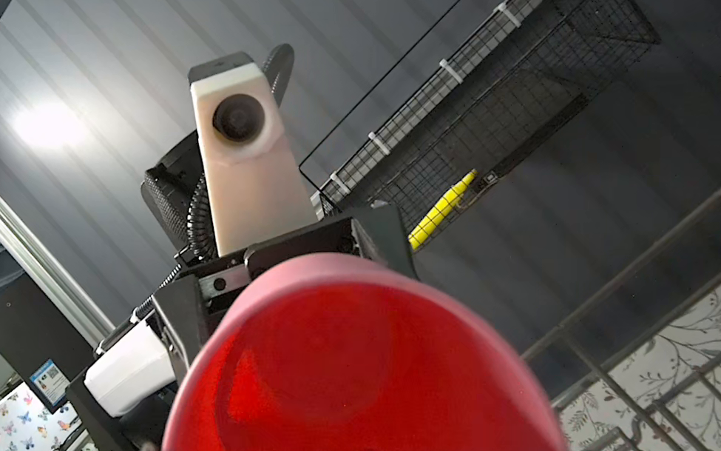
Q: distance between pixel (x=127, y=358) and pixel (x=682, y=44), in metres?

0.721 m

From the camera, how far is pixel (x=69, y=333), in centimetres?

85.1 cm

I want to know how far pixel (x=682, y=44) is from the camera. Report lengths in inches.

26.9 in

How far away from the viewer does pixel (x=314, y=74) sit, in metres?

0.693 m

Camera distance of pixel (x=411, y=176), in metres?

0.689 m

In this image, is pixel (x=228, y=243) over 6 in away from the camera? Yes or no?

yes

